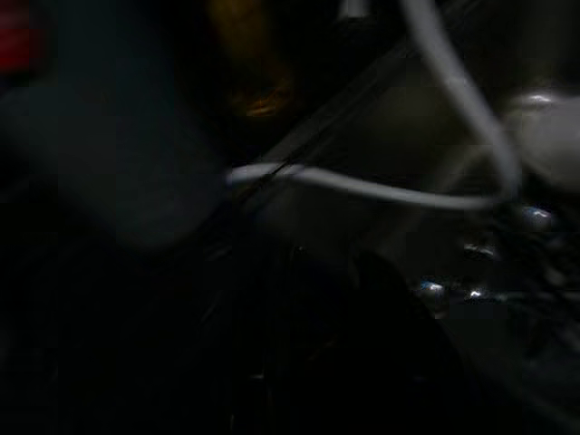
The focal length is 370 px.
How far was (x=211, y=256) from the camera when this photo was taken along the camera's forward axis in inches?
9.94

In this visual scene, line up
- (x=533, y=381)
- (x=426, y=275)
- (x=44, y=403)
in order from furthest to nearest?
(x=426, y=275), (x=533, y=381), (x=44, y=403)

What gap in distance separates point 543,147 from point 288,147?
0.34m

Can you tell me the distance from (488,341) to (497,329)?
0.71 inches

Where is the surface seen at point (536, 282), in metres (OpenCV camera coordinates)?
(0.266, 0.071, 0.395)

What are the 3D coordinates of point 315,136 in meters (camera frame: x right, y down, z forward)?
(0.021, -0.070, 0.320)

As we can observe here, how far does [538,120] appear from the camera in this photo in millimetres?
466

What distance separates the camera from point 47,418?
0.652 ft

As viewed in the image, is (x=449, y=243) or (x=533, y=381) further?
(x=449, y=243)

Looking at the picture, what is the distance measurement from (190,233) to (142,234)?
0.105 ft

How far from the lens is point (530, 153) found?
0.45m

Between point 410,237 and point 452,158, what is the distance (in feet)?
0.37

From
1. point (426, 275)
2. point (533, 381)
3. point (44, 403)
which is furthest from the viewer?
point (426, 275)

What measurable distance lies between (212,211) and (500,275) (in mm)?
333

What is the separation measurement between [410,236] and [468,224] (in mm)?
72

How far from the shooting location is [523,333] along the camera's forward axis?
0.35m

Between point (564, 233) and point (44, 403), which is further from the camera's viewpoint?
point (564, 233)

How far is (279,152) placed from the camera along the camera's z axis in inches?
12.48

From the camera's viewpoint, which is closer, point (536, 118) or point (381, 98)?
point (381, 98)

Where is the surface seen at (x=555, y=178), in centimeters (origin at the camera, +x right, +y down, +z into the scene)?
(31.0, -4.6, 42.6)

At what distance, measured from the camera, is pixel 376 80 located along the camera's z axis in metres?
0.35

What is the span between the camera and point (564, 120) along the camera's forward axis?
44.7 cm

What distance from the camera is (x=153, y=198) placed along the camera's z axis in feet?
0.76
